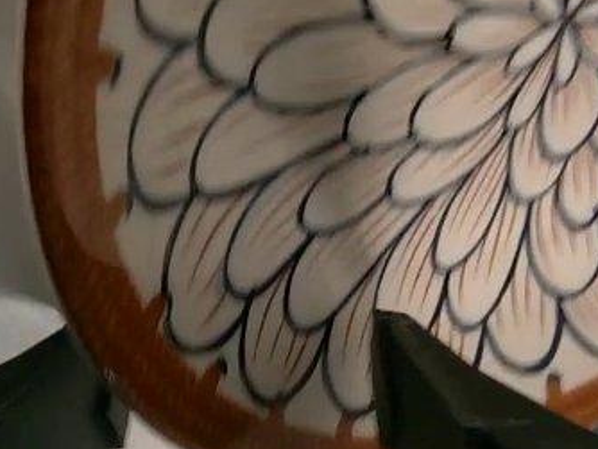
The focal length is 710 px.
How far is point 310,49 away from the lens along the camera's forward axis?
118mm

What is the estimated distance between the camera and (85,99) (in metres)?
0.09

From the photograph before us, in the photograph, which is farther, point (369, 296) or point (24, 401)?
point (369, 296)

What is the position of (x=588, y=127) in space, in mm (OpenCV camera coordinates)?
(64, -21, 158)

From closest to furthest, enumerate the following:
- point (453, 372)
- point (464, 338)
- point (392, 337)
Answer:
point (453, 372), point (392, 337), point (464, 338)

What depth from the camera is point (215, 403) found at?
12.7 centimetres

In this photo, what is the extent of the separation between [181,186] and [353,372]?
2.54 inches

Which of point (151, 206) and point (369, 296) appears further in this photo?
point (369, 296)

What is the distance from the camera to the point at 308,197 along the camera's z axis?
0.13 meters

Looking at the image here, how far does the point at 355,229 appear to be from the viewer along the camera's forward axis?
145mm

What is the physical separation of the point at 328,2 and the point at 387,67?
19 mm

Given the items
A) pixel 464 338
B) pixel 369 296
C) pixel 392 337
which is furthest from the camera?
pixel 464 338

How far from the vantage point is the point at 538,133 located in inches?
6.01

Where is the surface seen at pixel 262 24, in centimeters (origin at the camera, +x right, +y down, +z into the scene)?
(-0.6, -3.1, 11.0)

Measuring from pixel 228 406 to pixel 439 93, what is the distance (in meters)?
0.07

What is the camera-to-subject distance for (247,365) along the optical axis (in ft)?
0.44

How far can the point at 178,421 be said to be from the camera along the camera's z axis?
0.12 meters

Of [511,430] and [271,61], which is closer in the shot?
[511,430]

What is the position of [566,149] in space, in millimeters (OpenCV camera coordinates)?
(60, -17, 159)

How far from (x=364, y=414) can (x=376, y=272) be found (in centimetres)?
3.2

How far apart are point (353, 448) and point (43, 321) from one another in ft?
0.23

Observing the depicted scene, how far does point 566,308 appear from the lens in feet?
0.59

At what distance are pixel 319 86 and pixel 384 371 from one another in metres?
0.06
